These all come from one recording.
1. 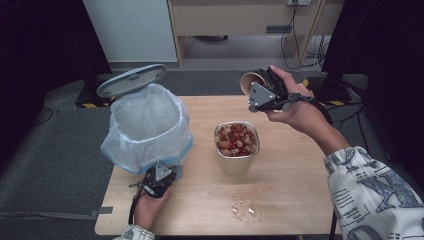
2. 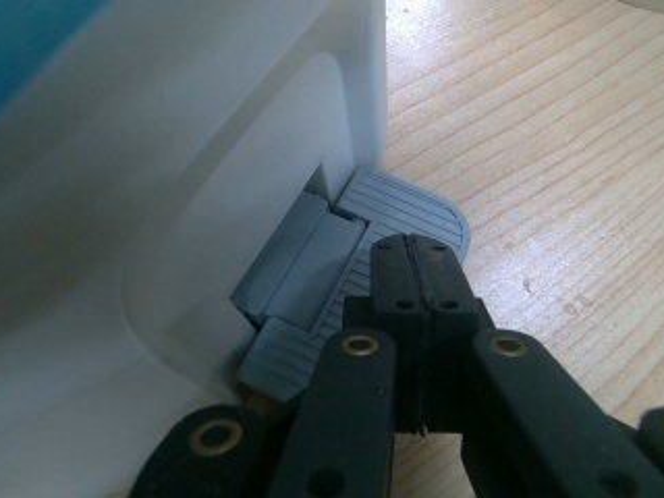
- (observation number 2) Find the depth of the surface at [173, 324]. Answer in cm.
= 7.9
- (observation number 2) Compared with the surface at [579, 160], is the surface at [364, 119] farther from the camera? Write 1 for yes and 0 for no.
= 0
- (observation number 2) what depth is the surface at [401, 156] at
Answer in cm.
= 15.5
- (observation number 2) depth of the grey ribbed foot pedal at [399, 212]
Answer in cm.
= 12.7
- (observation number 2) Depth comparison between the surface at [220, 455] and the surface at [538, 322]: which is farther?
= surface at [538, 322]
